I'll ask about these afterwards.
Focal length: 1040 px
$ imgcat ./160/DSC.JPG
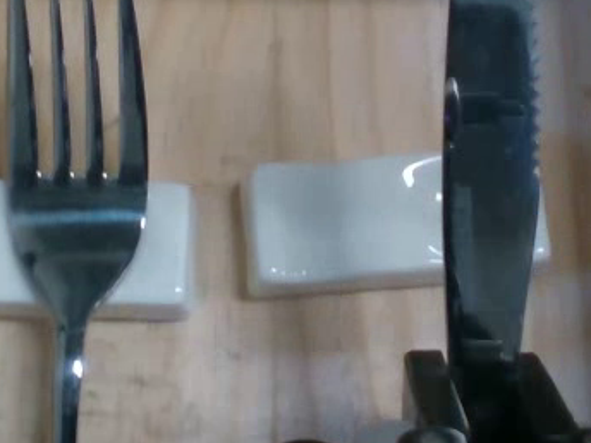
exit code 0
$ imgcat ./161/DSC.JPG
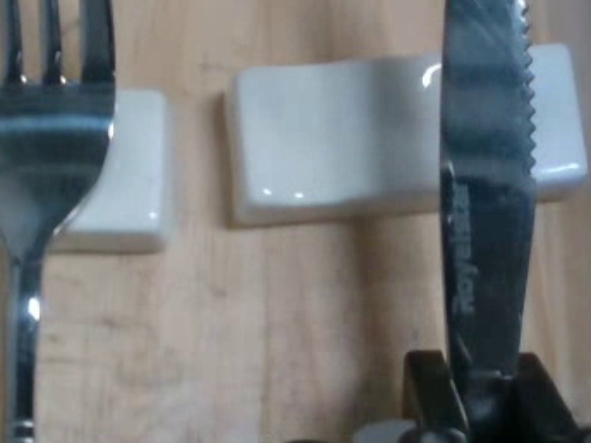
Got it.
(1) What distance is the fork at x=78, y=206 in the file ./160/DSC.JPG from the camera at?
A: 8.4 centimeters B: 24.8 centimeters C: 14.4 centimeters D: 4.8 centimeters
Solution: B
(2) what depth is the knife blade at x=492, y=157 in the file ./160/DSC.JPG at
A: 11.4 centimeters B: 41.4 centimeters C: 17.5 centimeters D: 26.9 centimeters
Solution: C
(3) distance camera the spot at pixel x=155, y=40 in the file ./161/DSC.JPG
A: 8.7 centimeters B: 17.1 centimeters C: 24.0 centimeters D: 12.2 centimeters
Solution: C
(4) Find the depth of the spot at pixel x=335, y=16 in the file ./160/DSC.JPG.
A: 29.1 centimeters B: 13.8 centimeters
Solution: A
